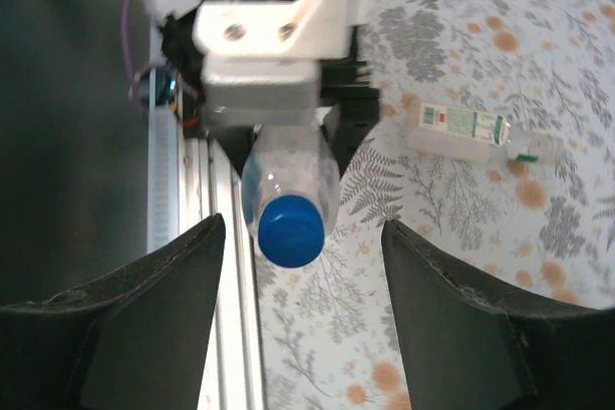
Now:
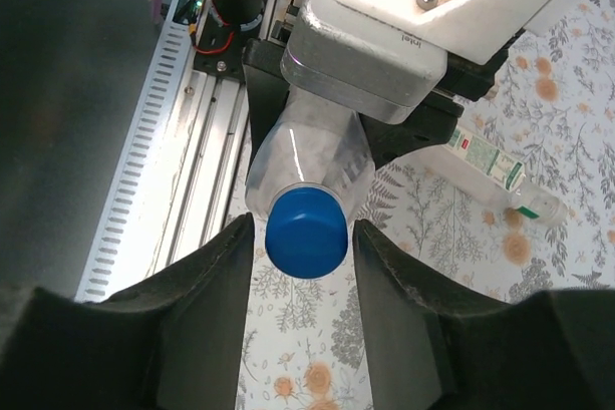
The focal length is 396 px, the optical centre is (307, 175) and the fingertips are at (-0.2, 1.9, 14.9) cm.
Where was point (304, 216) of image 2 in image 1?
[281, 216]
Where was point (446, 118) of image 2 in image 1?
[368, 102]
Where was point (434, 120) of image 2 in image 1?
[359, 107]
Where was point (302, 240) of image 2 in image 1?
[284, 235]
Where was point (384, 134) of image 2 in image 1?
[334, 134]
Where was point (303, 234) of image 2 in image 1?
[284, 230]
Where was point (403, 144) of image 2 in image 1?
[353, 136]
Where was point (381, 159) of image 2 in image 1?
[347, 154]
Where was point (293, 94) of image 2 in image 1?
[255, 132]
